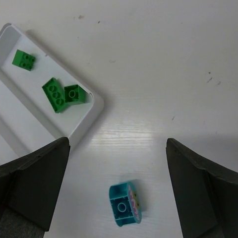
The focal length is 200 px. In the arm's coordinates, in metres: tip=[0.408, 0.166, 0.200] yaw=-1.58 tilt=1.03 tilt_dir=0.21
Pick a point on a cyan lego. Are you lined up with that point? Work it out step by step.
Cyan lego: at (125, 204)
Where the gripper would land, going straight down: (159, 142)
Offset right in the image ≈ -0.043 m
Offset up in the image ≈ -0.091 m
Image right, in the arm's axes = (cos(yaw), sin(yaw)) = (cos(-1.58), sin(-1.58)) = (-0.009, -1.000)
Image up, in the arm's axes = (-sin(yaw), cos(yaw)) = (1.000, -0.009)
Move = offset right × image right + offset up × image up = -0.043 × (-0.009, -1.000) + (-0.091) × (1.000, -0.009) = (-0.091, 0.044) m
Target = tip + move = (0.408, 0.166) + (-0.091, 0.044) = (0.317, 0.210) m
Distance to move = √((-0.091)² + 0.044²) = 0.101 m
Lined up (within 0.02 m)? 0.101 ≥ 0.02, so no
